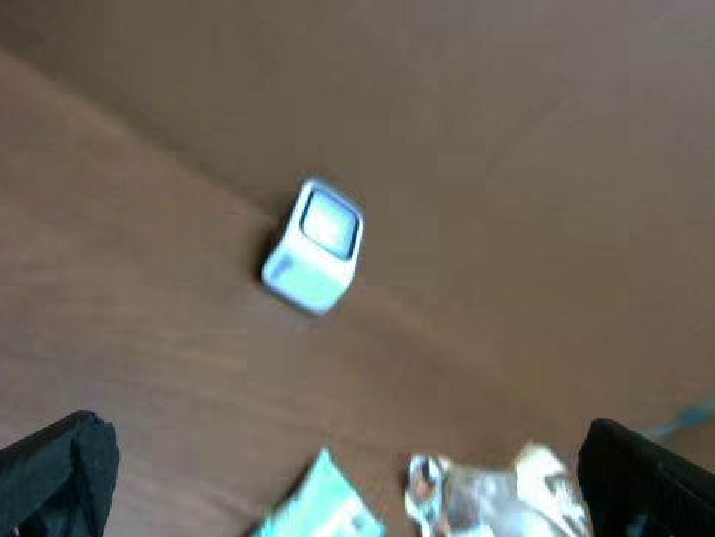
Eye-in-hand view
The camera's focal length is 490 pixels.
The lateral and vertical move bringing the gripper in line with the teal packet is 1.4 centimetres left and 23.6 centimetres down.
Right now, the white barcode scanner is 41.6 centimetres from the gripper tips.
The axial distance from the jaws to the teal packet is 16.3 centimetres.
